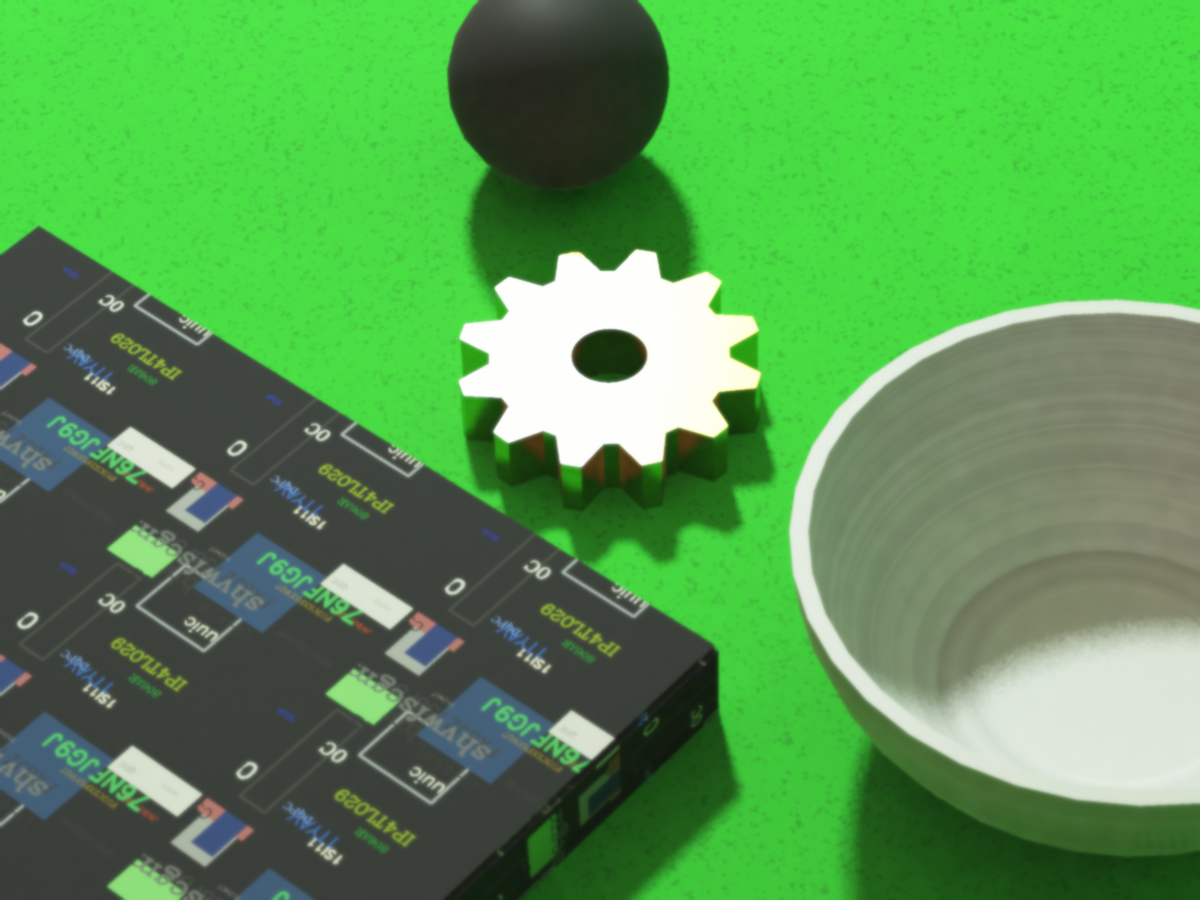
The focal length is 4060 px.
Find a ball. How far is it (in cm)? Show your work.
Pixel: (558, 87)
Endpoints: (449, 95), (667, 95)
Apparent size = 667 − 449 = 218 px
Physical size ≈ 4.2 cm
Distance = focal length × physical size / apparent size = 4060 × 4.2 / 218 = 78.2 cm
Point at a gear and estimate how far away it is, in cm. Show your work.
Pixel: (616, 422)
Endpoints: (460, 385), (759, 376)
Apparent size = √((759 − 460)² + (385 − 376)²) = 299 px
Physical size ≈ 5.4 cm
Distance = focal length × physical size / apparent size = 4060 × 5.4 / 299 = 73.3 cm
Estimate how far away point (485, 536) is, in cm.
70.7
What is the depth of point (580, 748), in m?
0.67
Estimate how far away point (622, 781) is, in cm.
68.3
